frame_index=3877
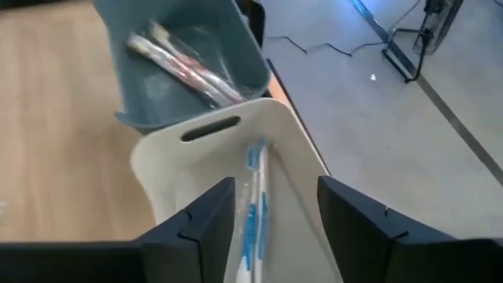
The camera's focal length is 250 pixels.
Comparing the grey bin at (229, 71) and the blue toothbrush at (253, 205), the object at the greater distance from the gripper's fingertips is the grey bin.
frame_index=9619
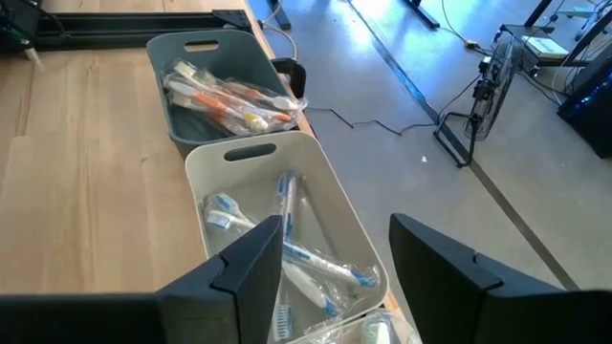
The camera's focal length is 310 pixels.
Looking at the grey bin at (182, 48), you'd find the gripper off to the right in this shot.
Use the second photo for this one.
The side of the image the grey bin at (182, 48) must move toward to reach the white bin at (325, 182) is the right.
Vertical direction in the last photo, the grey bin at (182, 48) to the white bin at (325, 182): down.
